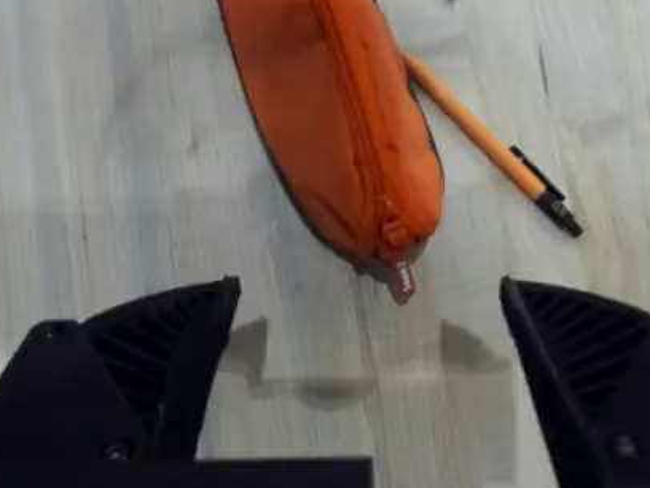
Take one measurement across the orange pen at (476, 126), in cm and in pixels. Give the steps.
True size: about 14.6 cm
Opposite edges: (404, 54), (582, 232)
Size in pixels = sqrt((582 - 404)^2 + (232 - 54)^2) = 252 px
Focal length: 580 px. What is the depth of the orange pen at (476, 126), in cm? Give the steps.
Depth = focal length * true size / size in pixels = 580 * 14.6 / 252 = 33.6 cm
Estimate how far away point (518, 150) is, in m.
0.34
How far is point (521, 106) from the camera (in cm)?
35.1
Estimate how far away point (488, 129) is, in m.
0.34
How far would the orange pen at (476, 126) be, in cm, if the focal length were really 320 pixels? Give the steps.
Depth = focal length * true size / size in pixels = 320 * 14.6 / 252 = 18.5 cm
